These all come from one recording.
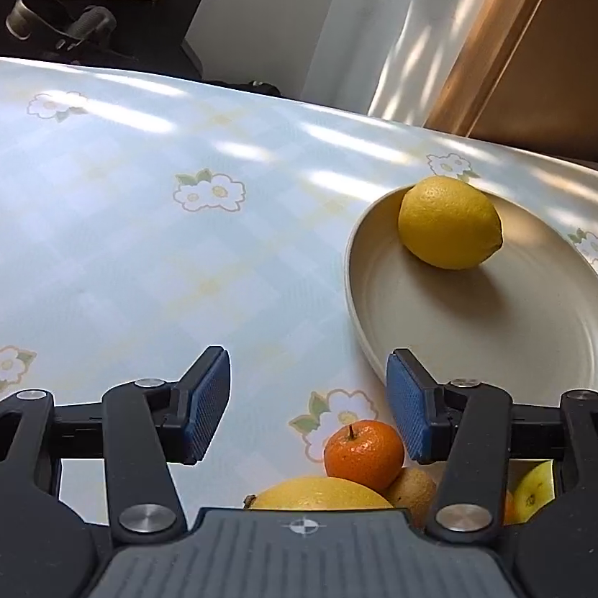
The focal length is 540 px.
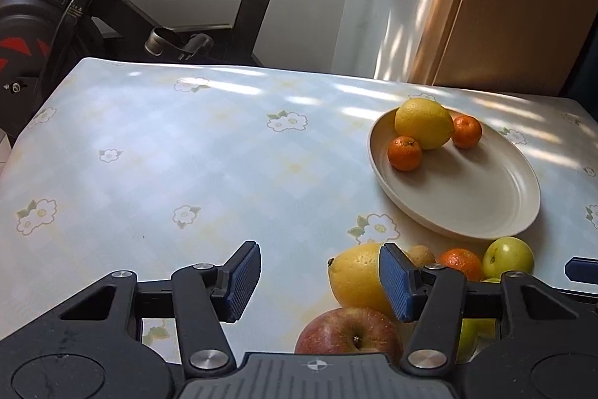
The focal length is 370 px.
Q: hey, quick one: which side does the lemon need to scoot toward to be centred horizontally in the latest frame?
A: left
